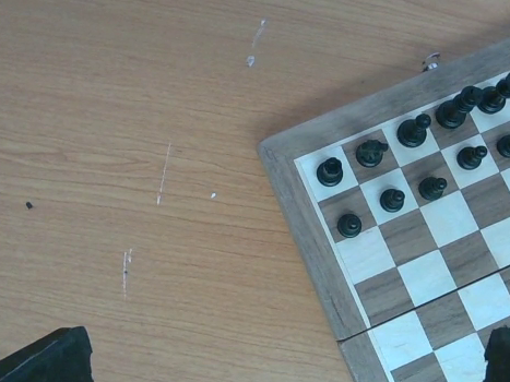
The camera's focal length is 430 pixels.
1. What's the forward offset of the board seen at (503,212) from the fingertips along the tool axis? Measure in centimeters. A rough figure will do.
18
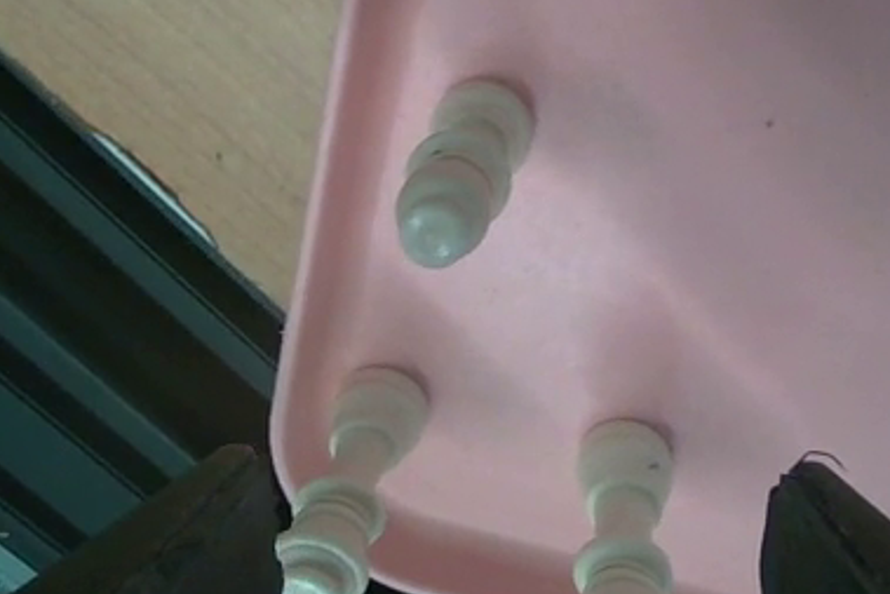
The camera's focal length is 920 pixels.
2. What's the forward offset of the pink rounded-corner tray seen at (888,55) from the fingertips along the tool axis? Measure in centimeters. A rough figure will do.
7
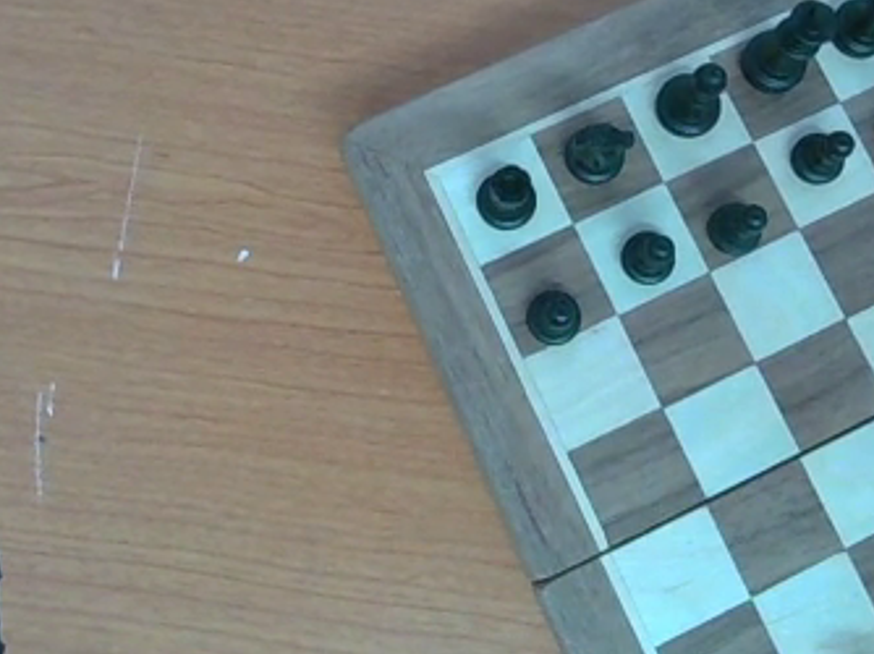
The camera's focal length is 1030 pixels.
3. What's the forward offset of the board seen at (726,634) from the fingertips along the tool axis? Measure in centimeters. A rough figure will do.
14
